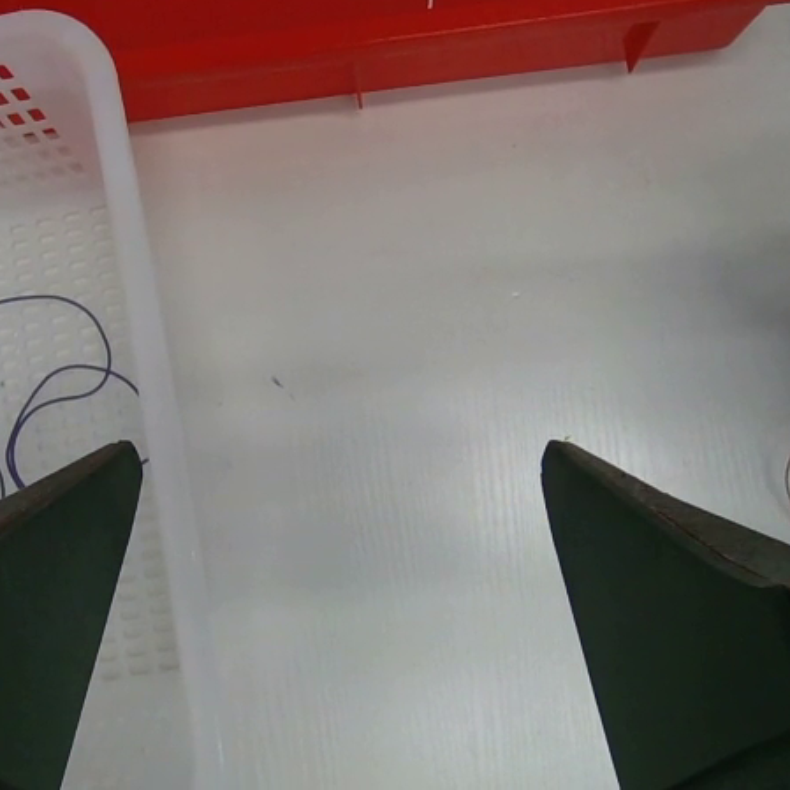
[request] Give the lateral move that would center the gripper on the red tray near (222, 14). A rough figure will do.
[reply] left: 6 cm
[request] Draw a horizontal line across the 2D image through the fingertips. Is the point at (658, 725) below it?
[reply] yes
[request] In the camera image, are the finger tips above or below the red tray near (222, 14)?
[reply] below
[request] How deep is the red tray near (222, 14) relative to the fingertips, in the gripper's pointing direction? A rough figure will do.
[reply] about 34 cm
